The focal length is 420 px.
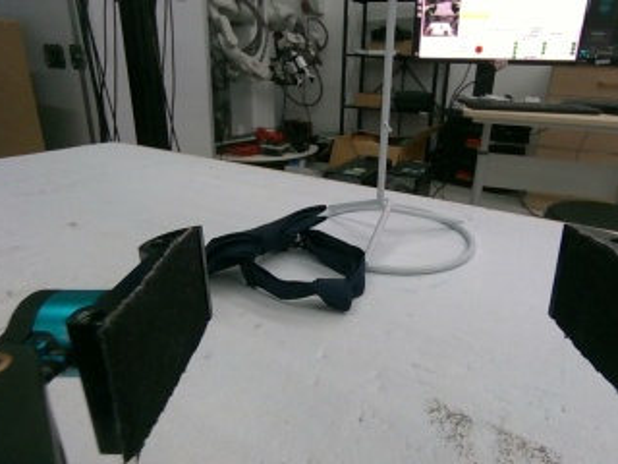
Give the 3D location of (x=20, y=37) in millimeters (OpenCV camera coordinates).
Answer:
(-1161, -784, 1756)

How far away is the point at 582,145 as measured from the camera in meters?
1.988

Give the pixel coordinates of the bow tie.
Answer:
(290,260)

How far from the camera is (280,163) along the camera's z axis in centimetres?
290.9

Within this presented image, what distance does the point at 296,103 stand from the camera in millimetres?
3392

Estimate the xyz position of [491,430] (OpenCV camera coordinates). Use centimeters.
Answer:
(7.4, 8.0, 16.3)

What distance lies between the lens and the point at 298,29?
288.3 cm

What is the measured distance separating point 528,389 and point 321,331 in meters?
0.103

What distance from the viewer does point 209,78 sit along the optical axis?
2468 millimetres

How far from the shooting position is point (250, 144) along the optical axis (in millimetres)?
2922

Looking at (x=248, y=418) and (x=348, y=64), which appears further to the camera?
(x=348, y=64)

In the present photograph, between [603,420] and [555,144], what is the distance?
88.90 inches

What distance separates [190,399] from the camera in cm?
18.0

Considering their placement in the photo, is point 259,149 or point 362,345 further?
point 259,149

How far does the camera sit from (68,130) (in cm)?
210.9

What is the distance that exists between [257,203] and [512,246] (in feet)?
0.749

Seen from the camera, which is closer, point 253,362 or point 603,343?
point 603,343
